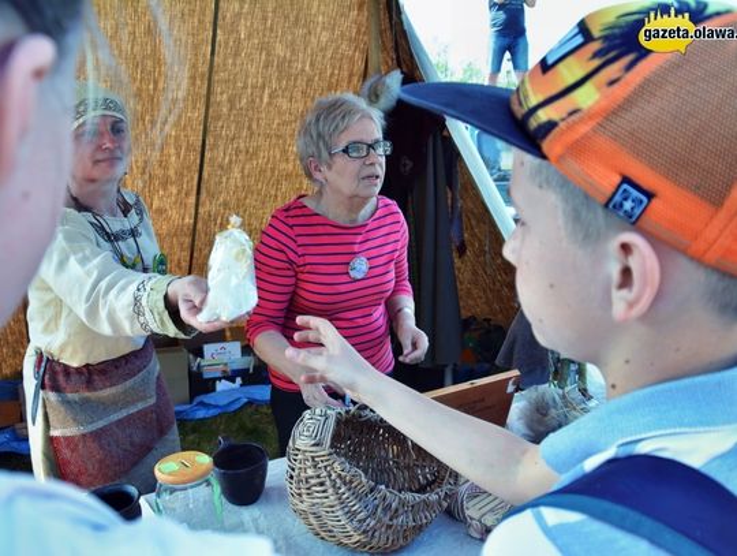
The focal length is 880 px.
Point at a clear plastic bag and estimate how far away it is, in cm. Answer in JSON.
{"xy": [229, 275], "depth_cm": 141.0}
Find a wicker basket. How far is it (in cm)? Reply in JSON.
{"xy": [362, 480], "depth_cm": 130.4}
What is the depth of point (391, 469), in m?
1.526
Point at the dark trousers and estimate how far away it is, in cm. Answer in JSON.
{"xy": [285, 414], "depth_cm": 217.0}
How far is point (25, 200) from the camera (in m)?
0.759
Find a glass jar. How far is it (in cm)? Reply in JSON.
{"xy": [189, 491], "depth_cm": 144.2}
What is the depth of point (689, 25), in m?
1.007
